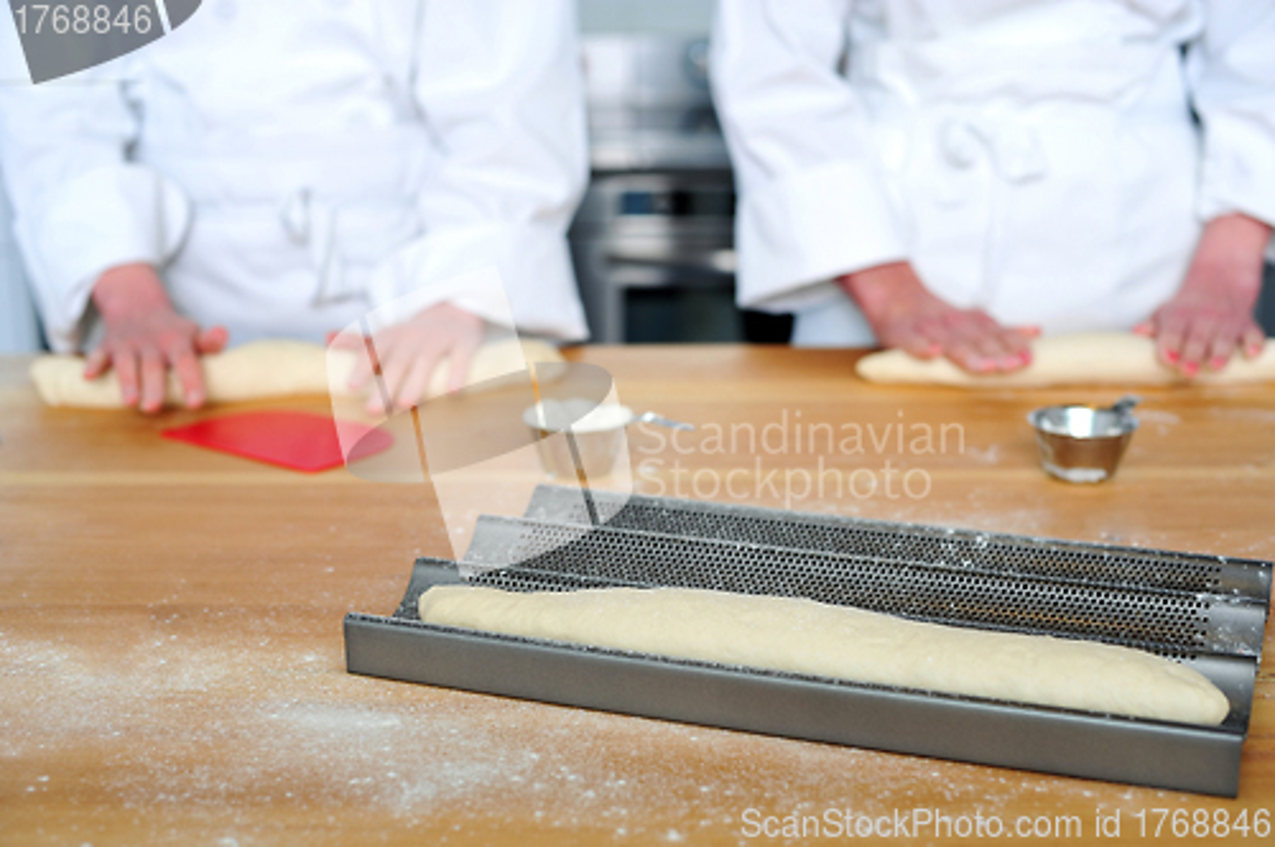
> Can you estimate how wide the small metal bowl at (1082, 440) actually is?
about 61 mm
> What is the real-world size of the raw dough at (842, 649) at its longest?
about 405 mm
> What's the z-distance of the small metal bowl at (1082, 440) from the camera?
about 980 mm
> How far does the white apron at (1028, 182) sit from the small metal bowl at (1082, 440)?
about 422 mm
